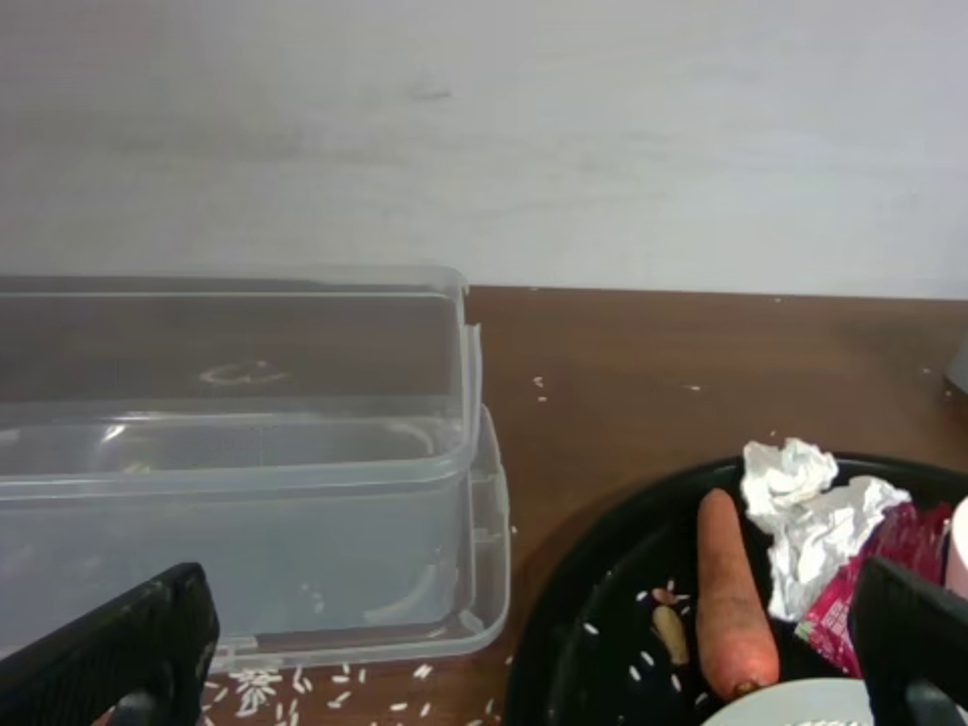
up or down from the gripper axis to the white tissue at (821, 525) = down
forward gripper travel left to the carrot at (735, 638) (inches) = 4.6
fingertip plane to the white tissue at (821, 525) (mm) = 184
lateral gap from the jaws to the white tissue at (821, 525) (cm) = 14.1 right
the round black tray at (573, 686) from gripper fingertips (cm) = 19.9
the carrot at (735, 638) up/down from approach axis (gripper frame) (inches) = 5.6 down
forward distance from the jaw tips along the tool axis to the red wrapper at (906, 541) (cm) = 18.7
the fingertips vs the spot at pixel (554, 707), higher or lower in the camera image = higher
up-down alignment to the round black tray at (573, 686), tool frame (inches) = 6.5 down
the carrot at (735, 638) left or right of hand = right
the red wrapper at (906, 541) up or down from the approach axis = down
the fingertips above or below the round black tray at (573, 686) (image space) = above
